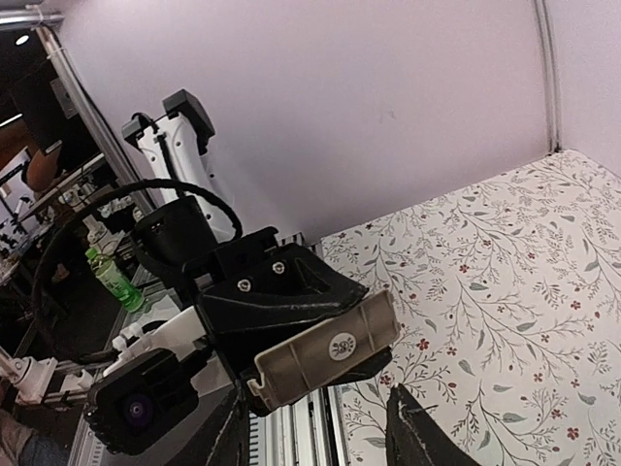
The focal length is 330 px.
Of the spot at pixel (347, 332) and the spot at pixel (537, 404), the lower depth value goes to the spot at pixel (347, 332).
The distance from the camera to the spot at pixel (298, 431) is forty-one centimetres.
The spot at pixel (600, 226) lies at roughly forty-five centimetres from the camera.
The distance between the lens and the spot at pixel (534, 375) is thirty-four centimetres.
Of the spot at pixel (523, 343) and the spot at pixel (207, 294), the one nearer the lens is the spot at pixel (207, 294).
The direct distance between the spot at pixel (207, 294) and the spot at pixel (534, 375) works out to forty-two centimetres.
Going straight from the spot at pixel (537, 404) to the spot at pixel (523, 343) covers ten centimetres.
